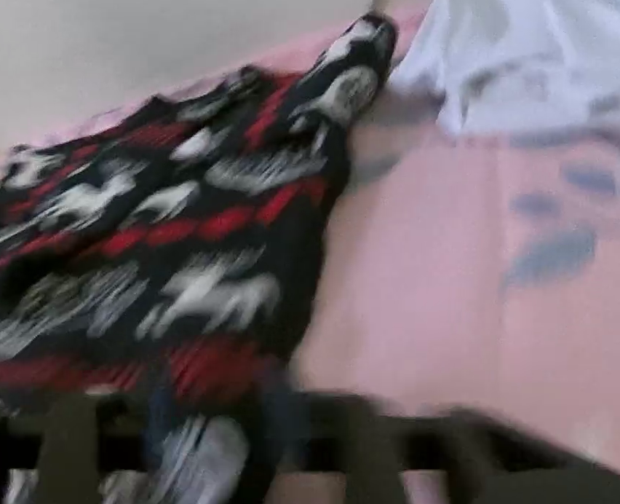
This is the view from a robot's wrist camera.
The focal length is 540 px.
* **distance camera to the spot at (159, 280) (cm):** 25.5
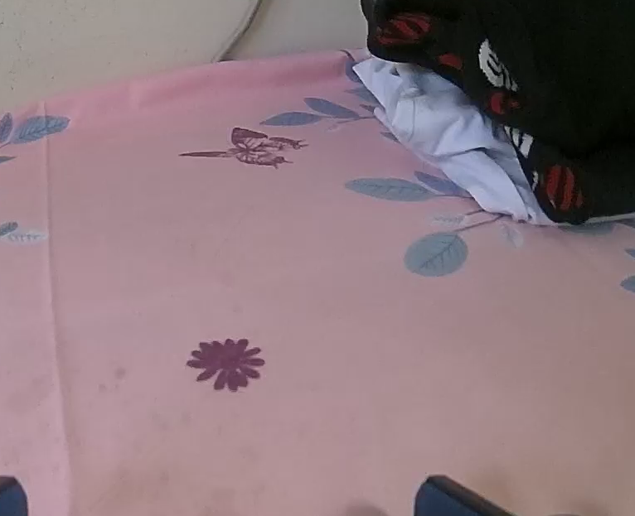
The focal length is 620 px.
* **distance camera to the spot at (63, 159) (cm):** 36.3
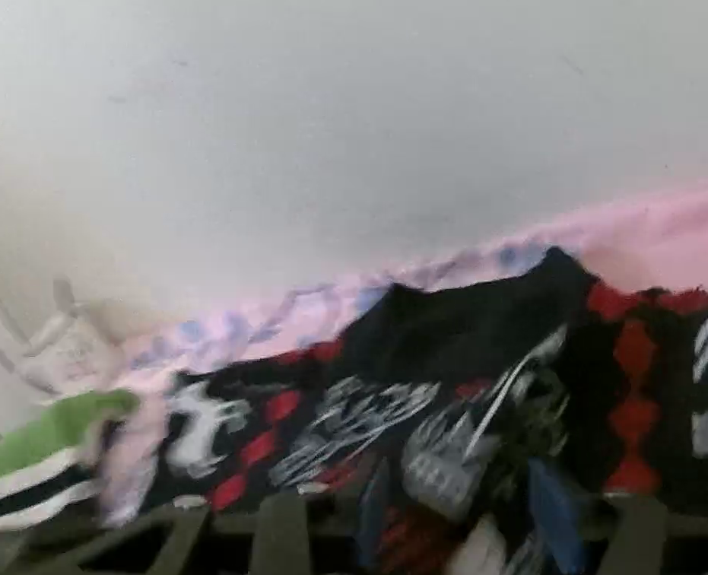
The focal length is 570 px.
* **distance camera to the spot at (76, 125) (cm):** 42.3
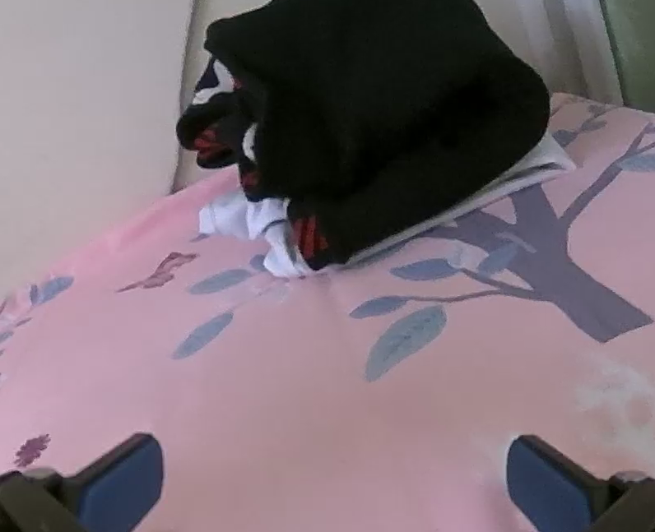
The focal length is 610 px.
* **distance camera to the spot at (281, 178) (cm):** 33.7
